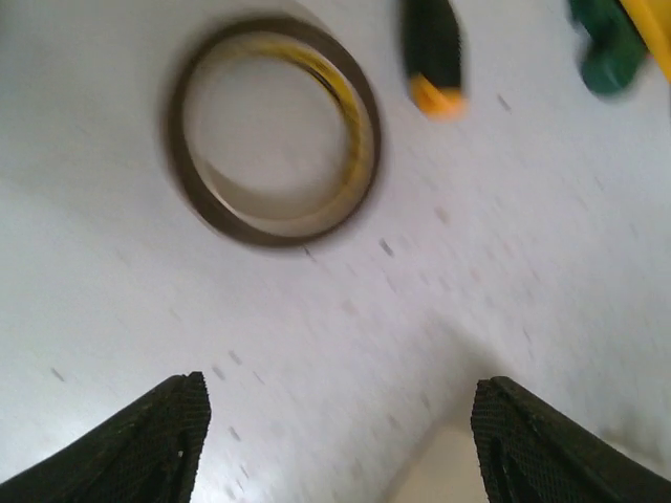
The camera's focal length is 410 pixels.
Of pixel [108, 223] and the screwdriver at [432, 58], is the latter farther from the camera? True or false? True.
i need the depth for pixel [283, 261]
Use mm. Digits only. 196
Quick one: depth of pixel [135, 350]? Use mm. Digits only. 169
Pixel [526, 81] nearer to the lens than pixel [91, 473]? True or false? False.
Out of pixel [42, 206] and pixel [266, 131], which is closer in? pixel [42, 206]
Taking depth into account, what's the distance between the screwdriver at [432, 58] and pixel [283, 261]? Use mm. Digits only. 122
